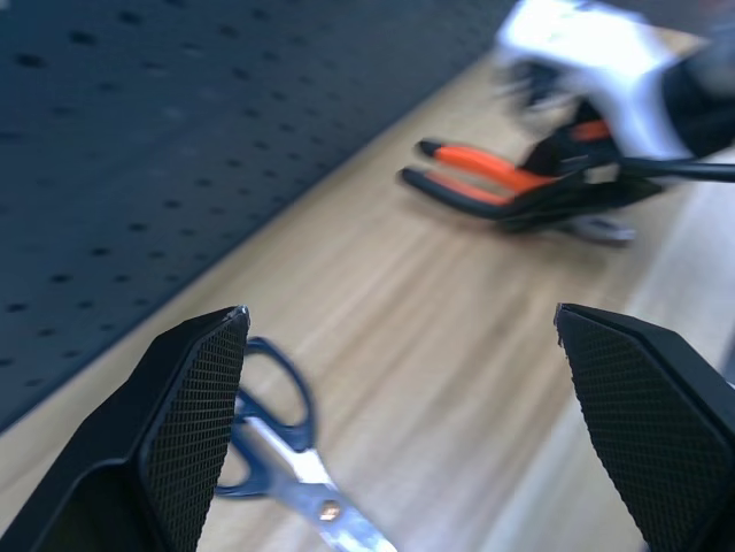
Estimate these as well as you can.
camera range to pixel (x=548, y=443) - 231 mm
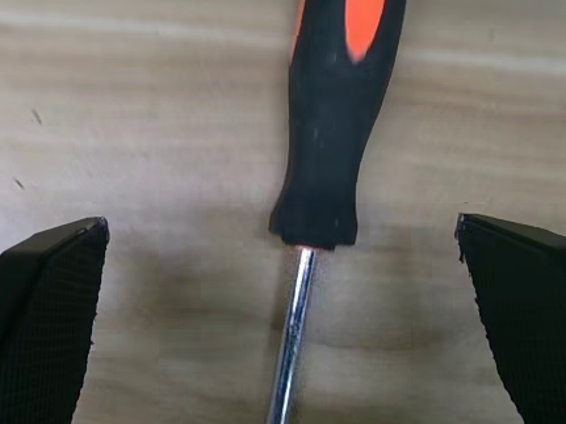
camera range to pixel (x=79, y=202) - 127 mm
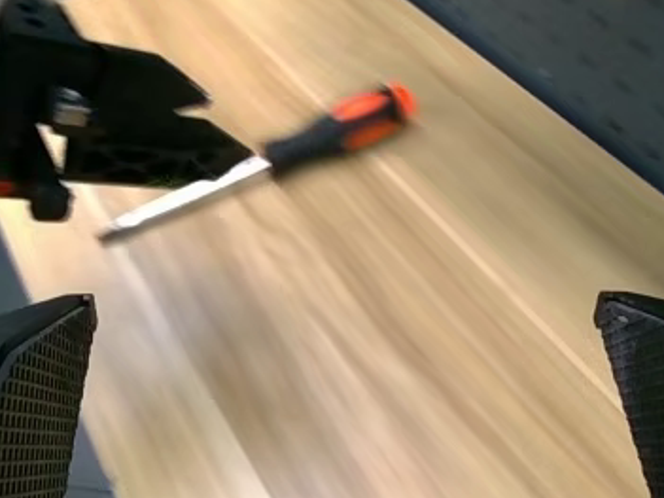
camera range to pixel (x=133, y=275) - 369 mm
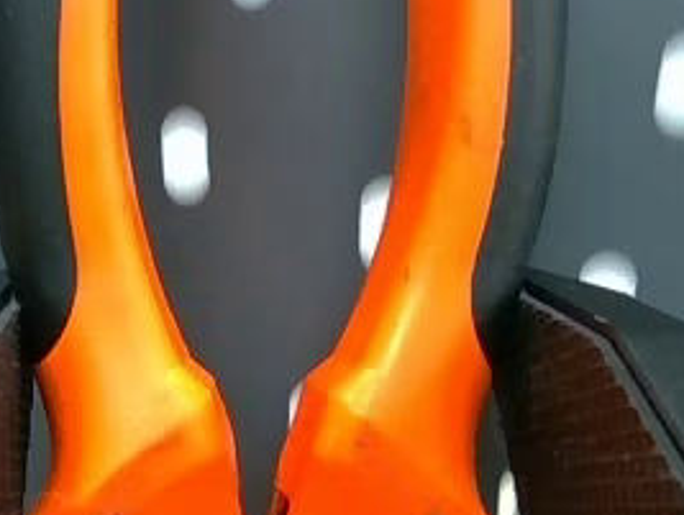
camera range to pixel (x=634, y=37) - 116 mm
